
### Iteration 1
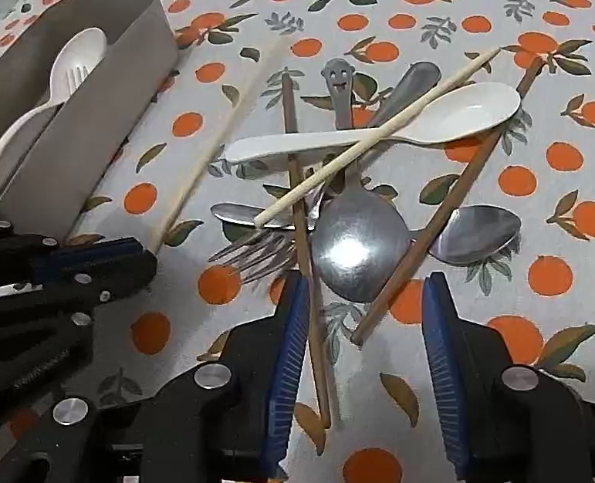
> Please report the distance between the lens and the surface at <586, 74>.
~24.5 cm.
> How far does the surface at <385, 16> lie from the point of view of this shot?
~30.7 cm.
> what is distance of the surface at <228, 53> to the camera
~31.5 cm.

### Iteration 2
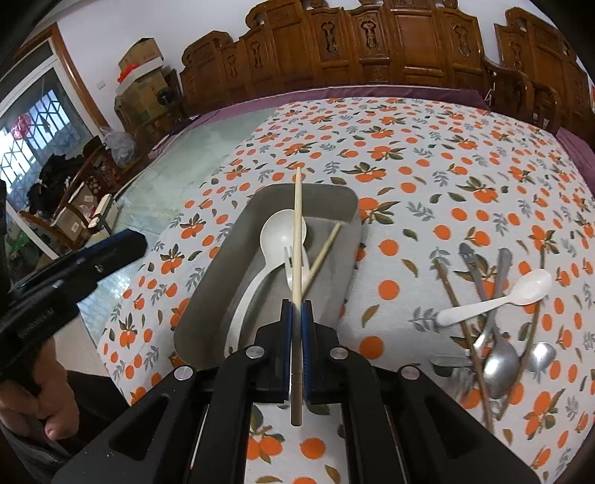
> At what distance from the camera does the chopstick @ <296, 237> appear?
~14.8 cm.

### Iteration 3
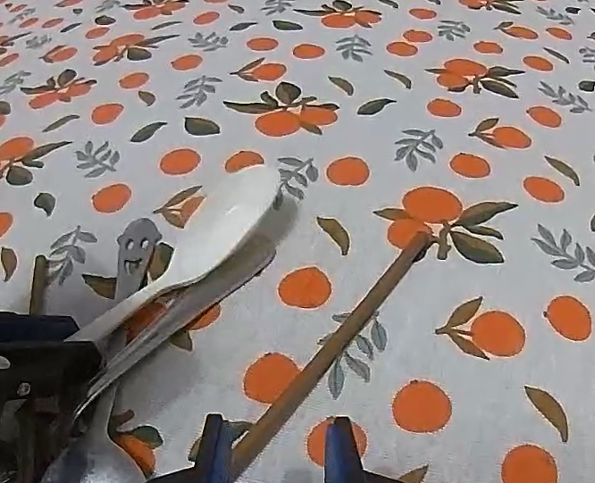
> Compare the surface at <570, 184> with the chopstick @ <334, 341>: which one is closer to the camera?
The chopstick @ <334, 341>.
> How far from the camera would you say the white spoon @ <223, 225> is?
~24.4 cm.
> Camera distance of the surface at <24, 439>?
~17.4 cm.
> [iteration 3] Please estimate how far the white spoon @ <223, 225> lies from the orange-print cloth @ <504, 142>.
~15.8 cm.
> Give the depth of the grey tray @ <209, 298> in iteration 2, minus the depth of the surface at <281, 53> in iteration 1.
-9.1 cm.

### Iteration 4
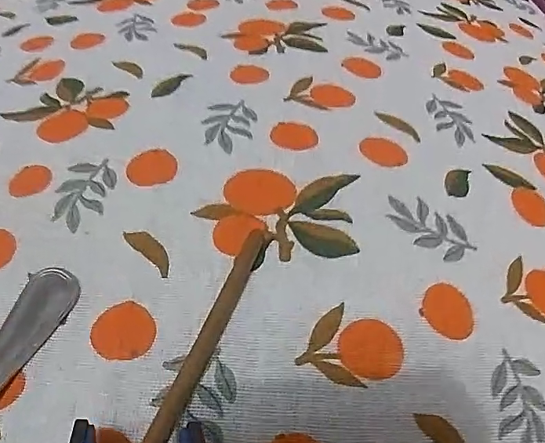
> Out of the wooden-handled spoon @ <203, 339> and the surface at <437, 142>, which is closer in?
The wooden-handled spoon @ <203, 339>.
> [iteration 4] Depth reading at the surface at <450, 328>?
~15.5 cm.
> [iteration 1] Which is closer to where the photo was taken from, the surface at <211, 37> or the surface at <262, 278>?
The surface at <262, 278>.
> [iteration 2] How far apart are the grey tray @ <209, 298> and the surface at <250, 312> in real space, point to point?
~4.5 cm.
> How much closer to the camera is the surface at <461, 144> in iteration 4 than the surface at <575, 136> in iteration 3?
6.7 cm.
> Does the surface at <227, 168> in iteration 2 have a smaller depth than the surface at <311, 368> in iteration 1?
No.
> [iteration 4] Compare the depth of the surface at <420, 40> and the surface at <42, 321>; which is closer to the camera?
The surface at <42, 321>.
